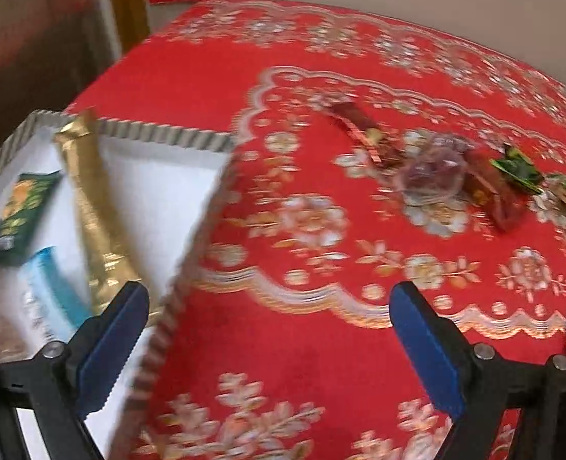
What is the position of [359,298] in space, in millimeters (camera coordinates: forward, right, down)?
(188, 47, 43)

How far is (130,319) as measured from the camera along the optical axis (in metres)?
0.095

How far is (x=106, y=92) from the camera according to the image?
0.983 feet

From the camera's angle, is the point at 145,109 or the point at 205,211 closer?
the point at 205,211

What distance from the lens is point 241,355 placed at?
16.5cm

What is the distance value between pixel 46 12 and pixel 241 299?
23.42 inches

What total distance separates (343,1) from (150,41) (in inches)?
15.02

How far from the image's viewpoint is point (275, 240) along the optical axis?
20.7cm

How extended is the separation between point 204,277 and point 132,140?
12.7 centimetres

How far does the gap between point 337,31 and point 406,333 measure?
0.469 m

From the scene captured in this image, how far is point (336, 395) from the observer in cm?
15.5

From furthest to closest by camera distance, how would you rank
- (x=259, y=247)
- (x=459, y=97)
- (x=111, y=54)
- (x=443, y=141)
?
1. (x=111, y=54)
2. (x=459, y=97)
3. (x=443, y=141)
4. (x=259, y=247)

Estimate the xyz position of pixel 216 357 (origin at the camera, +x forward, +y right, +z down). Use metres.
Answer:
(0.163, -0.036, 0.072)

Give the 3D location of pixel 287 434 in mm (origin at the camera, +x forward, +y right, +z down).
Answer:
(142, 4, 110)

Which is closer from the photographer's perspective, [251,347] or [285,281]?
[251,347]

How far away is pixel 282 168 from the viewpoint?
0.243 meters

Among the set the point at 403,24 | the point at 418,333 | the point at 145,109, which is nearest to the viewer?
the point at 418,333

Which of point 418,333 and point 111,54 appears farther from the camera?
point 111,54

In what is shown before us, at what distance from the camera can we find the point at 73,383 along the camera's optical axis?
5.9 centimetres

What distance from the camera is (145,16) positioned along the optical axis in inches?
21.85

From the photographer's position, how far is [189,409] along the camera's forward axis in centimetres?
14.5

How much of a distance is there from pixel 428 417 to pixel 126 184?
26.5 centimetres

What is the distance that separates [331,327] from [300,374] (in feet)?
0.112
